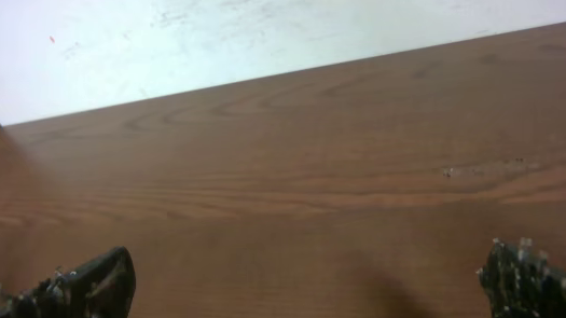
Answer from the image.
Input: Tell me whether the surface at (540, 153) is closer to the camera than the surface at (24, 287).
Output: Yep.
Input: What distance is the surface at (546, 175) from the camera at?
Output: ~28.9 centimeters.
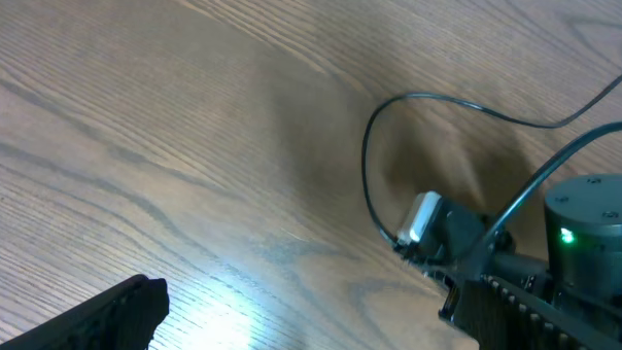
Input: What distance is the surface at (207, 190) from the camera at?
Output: ~36.9 centimeters.
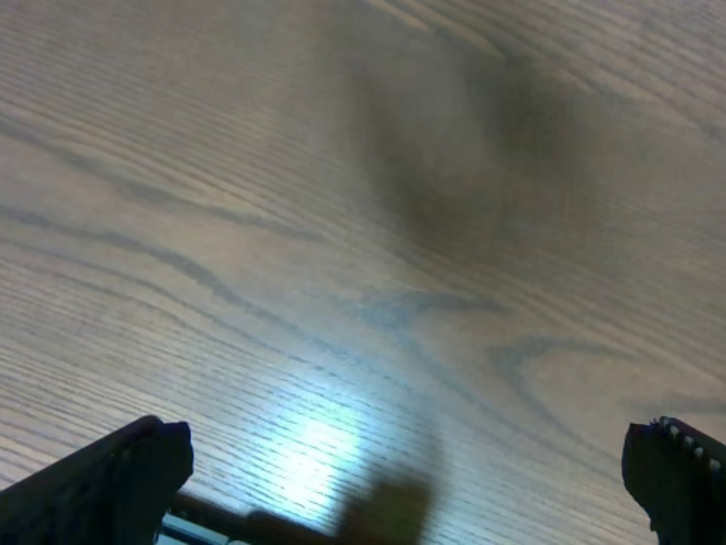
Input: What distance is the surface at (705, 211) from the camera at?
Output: ~34.6 centimeters.
